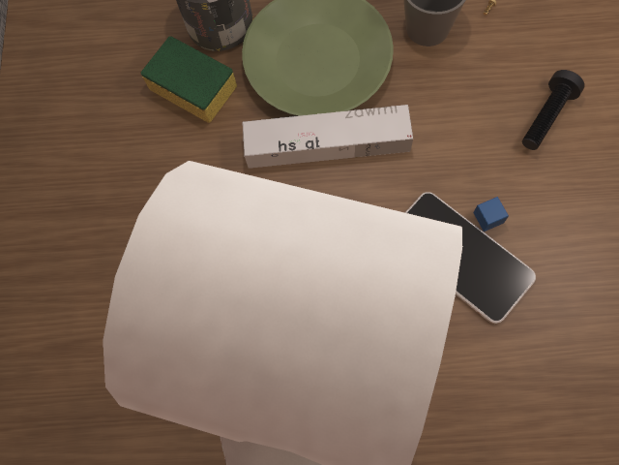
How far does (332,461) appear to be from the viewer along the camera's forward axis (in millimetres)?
244

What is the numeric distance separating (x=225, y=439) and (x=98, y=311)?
50.3cm

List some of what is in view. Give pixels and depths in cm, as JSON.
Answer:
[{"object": "sponge", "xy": [190, 78], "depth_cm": 77.5}, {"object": "plate", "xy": [317, 54], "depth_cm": 81.6}, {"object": "box", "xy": [327, 136], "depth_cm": 74.6}, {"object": "block", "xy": [490, 214], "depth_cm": 71.7}]

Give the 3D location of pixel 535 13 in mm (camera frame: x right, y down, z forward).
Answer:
(281, -272, 823)

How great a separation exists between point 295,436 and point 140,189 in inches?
23.07

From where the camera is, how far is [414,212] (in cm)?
74.0

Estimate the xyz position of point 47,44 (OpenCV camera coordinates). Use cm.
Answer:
(-33.6, -24.2, 84.5)

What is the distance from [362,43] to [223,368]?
0.657 m

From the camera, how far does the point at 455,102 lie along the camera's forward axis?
0.790 metres

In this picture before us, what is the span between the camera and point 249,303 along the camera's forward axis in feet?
0.739

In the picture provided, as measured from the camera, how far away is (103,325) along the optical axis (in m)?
0.724

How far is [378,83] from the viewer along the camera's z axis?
2.545ft

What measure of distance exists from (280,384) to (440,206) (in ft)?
1.786

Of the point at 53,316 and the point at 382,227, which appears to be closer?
the point at 382,227

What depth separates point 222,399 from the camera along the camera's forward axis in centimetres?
23.4

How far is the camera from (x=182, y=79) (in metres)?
0.775

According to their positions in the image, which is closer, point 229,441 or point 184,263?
point 184,263

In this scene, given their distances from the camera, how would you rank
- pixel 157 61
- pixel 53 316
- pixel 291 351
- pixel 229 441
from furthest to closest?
pixel 157 61 > pixel 53 316 > pixel 229 441 > pixel 291 351
